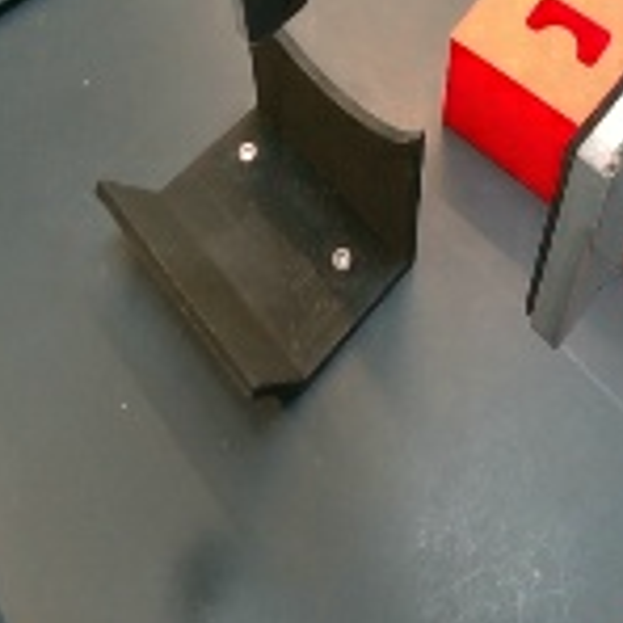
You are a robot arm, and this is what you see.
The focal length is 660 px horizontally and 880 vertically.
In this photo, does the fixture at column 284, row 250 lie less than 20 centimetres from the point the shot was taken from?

no

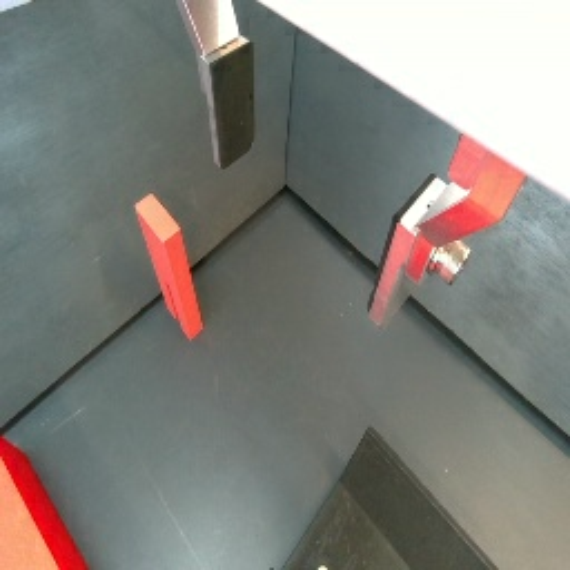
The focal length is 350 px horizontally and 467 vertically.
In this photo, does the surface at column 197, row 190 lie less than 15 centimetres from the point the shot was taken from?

no

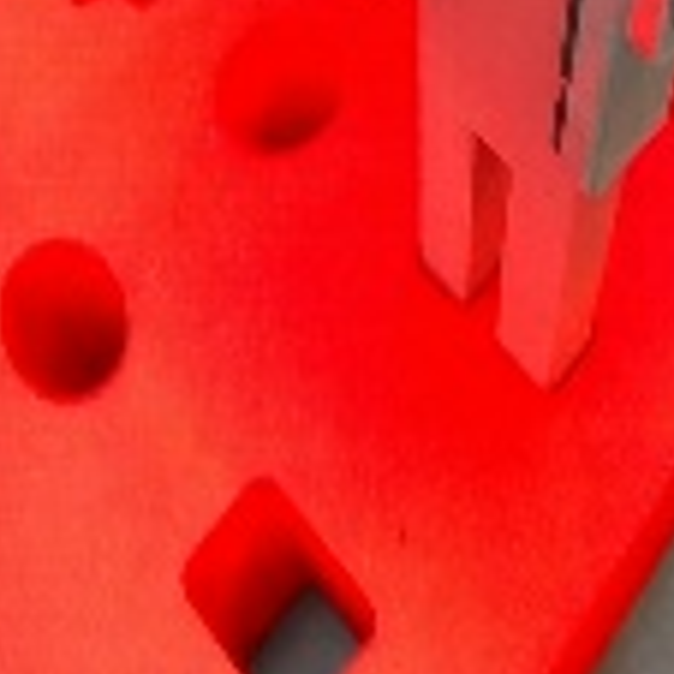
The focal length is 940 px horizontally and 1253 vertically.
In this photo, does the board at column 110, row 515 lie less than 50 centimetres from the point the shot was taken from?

yes

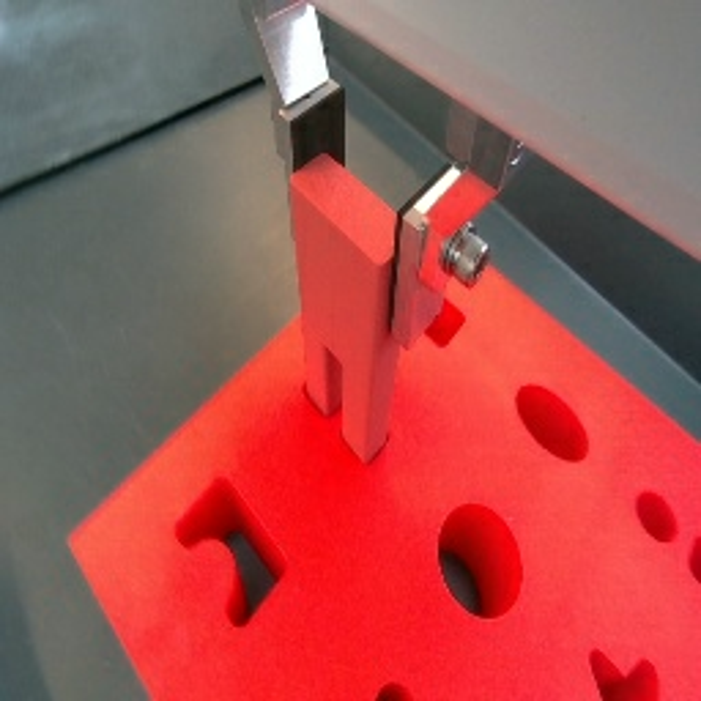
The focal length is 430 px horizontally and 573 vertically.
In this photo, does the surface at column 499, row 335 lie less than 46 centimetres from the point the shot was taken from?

yes

